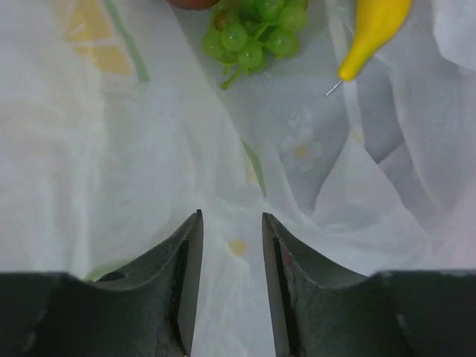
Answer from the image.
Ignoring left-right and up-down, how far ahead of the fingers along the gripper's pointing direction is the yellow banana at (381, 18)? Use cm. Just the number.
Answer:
14.7
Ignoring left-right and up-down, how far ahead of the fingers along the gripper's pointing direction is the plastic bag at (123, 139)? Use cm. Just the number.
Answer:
12.9
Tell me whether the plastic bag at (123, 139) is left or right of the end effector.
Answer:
left
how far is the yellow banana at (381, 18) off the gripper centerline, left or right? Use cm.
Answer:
11.0 to the right
